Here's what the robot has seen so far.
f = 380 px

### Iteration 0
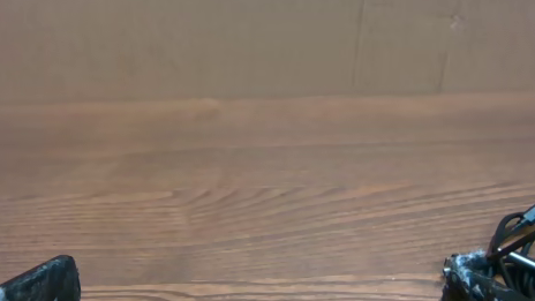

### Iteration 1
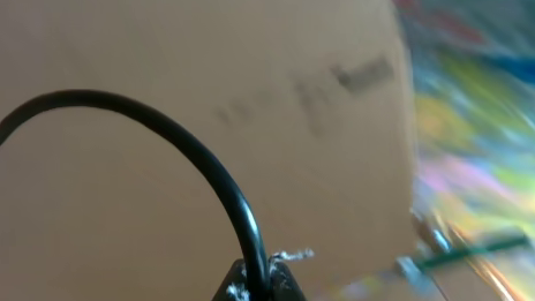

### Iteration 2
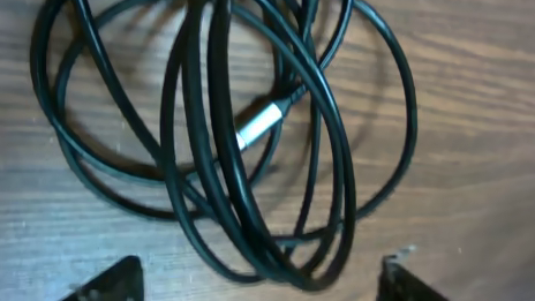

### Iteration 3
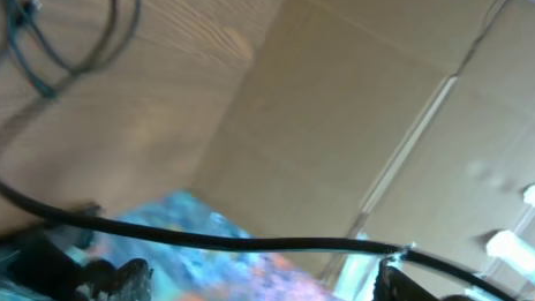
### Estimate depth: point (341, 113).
36.2 inches.

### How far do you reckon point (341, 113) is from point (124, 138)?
20.5 inches.

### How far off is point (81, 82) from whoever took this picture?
17.9 inches.

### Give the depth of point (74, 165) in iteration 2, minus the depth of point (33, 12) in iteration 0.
-15.9 inches.

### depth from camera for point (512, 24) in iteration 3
31.8 inches.

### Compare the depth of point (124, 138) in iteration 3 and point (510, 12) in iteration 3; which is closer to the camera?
Point (124, 138) in iteration 3.

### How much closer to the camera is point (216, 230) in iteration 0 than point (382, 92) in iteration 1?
6.5 inches.

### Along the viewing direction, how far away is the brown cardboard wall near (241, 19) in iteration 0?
22.1 inches.

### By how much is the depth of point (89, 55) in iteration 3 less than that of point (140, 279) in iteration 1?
7.2 inches.

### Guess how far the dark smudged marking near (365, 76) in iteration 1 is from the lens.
19.1 inches.

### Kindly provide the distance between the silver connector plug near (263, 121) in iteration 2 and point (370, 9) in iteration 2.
2.9 inches.

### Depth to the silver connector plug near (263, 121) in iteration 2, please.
6.6 inches.

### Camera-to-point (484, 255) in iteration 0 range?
12.2 inches.

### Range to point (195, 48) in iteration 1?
15.1 inches.

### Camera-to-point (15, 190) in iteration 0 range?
16.1 inches.

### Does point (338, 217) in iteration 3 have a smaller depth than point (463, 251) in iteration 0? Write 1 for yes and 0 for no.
0

